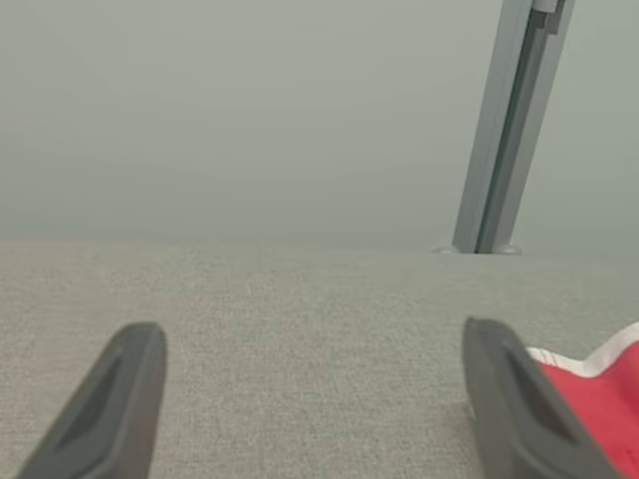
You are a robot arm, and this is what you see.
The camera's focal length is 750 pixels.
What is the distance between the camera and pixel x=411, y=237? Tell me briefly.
802 mm.
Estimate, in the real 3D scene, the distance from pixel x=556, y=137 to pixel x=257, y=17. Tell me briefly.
Around 335 mm, point to point.
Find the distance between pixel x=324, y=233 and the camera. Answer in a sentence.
The camera is 781 mm from pixel x=324, y=233.
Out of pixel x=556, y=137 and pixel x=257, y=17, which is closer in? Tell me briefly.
Going with pixel x=257, y=17.
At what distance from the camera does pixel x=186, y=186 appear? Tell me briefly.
733 mm.
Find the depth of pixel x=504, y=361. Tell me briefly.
Roughly 95 mm from the viewpoint.
